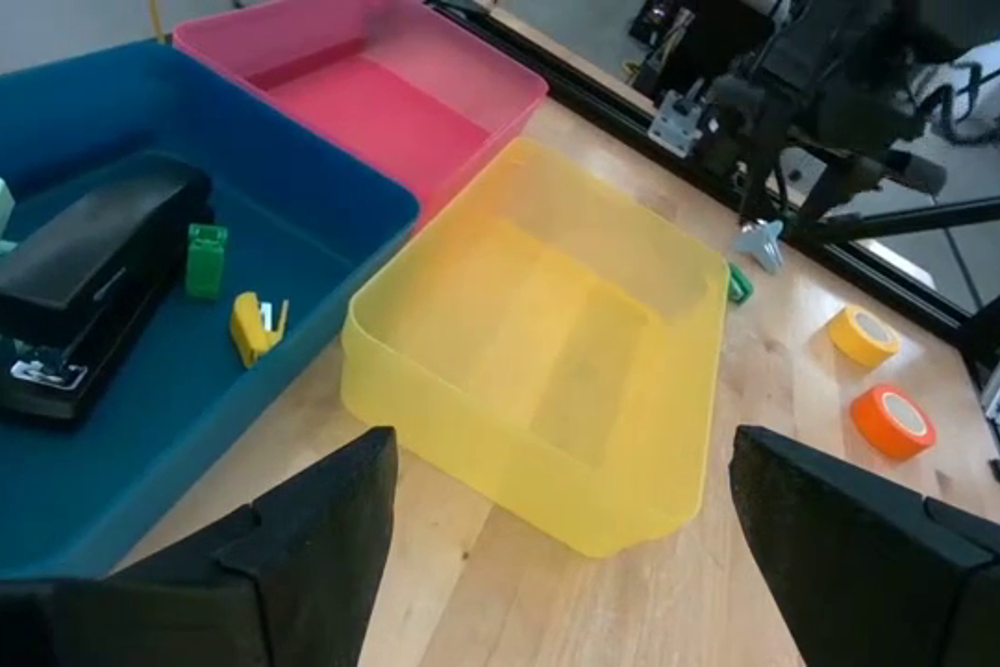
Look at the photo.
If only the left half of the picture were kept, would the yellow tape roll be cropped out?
yes
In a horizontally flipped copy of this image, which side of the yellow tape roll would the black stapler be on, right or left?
right
